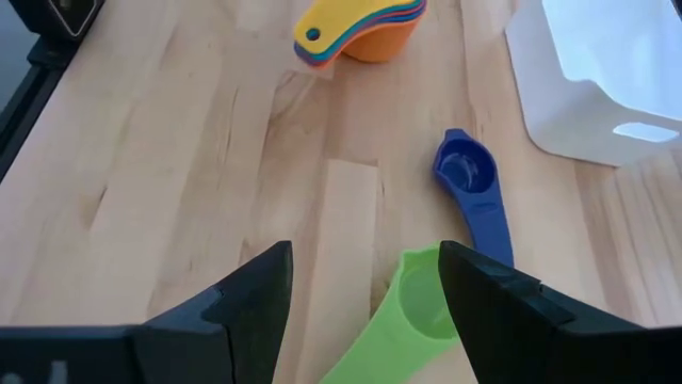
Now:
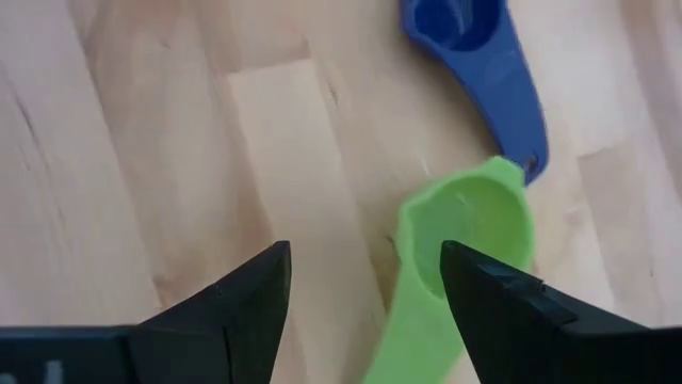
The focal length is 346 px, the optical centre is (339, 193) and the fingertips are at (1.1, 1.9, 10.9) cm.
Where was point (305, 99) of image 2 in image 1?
[366, 187]
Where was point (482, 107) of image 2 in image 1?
[470, 226]
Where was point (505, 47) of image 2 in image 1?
[493, 198]
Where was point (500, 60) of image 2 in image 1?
[488, 204]
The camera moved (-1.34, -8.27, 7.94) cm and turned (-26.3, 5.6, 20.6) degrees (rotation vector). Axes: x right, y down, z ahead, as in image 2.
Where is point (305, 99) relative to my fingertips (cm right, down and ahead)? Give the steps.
Match in image 1: (366, 187)
Lens distortion: small
With the camera's turn undone = (366, 187) rotated by (26.3, -5.6, -20.6) degrees = (298, 14)
Parallax in y = 14 − 99 = -85 px
Pixels from centre = 14 − 193 = -179 px
Depth = (focal length × move down − pixels from centre × move ahead) ÷ parallax = (346 × (-8.27) − (-179) × 7.94) ÷ (-85) = (-2861.42 − (-1421.26)) ÷ (-85) = -1440.16 ÷ (-85) = 16.9 cm
Right of the camera = (x − centre x) × depth ÷ focal length = (305 − 339) × 16.9 ÷ 346 = -1.7 cm
Down from the camera = (y − centre y) × depth ÷ focal length = (99 − 193) × 16.9 ÷ 346 = -4.6 cm
From the fingertips = (right, down, depth) − fingertips = (-1.7, -4.6, 16.9) − (1.1, 1.9, 10.9) = (-2.8, -6.5, 6.0) cm
Would closing now pinch that exact spot? no
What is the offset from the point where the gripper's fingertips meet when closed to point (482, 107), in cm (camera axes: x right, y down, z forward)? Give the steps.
Match in image 1: (470, 226)
Lens distortion: small
With the camera's turn undone = (470, 226) rotated by (26.3, -5.6, -20.6) degrees = (417, 19)
Parallax in y = 19 − 107 = -88 px
Pixels from centre = 19 − 193 = -174 px
Depth = (focal length × move down − pixels from centre × move ahead) ÷ parallax = (346 × (-8.27) − (-174) × 7.94) ÷ (-88) = (-2861.42 − (-1381.56)) ÷ (-88) = -1479.86 ÷ (-88) = 16.8 cm
Right of the camera = (x − centre x) × depth ÷ focal length = (482 − 339) × 16.8 ÷ 346 = 6.9 cm
Down from the camera = (y − centre y) × depth ÷ focal length = (107 − 193) × 16.8 ÷ 346 = -4.2 cm
From the fingertips = (right, down, depth) − fingertips = (6.9, -4.2, 16.8) − (1.1, 1.9, 10.9) = (5.8, -6.1, 5.9) cm
Would closing now pinch that exact spot? no
